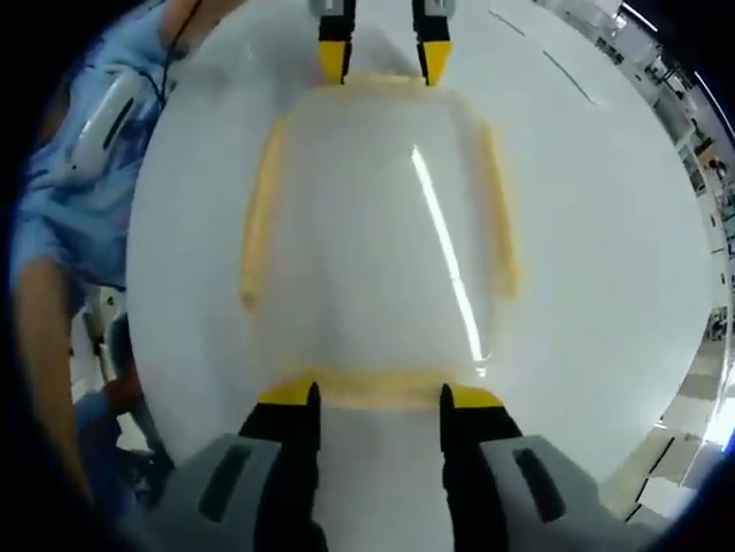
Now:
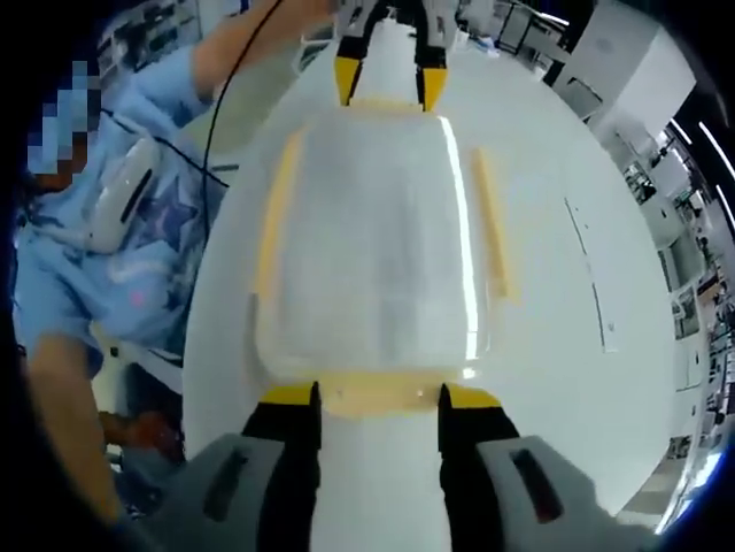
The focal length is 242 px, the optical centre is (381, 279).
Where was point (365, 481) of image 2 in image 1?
[304, 197]
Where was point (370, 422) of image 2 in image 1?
[300, 124]
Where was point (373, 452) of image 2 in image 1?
[309, 153]
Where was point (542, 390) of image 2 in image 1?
[523, 96]
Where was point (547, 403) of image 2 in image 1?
[539, 110]
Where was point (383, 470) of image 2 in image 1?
[327, 174]
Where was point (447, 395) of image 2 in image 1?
on the gripper
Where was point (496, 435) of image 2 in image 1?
on the gripper
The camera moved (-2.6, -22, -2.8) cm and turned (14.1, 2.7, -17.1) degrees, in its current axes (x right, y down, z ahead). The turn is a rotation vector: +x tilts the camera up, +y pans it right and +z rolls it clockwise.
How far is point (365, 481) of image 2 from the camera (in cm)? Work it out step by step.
Match in image 1: (304, 197)
Lens distortion: too large to triangulate
Estimated depth ≈ 17.0 cm
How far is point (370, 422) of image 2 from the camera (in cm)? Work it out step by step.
Match in image 1: (300, 124)
Lens distortion: too large to triangulate
Estimated depth ≈ 19.4 cm
